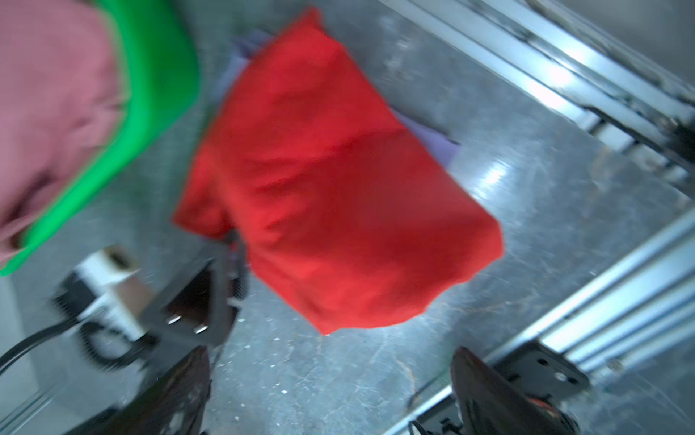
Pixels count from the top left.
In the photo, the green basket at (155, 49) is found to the left of the gripper.
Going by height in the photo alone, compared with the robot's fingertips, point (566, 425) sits lower.
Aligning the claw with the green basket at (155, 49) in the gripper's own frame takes 11.2 centimeters left and 10.8 centimeters up.
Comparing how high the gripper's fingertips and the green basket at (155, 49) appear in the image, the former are lower.
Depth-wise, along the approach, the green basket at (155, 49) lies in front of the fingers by 12.6 centimeters.
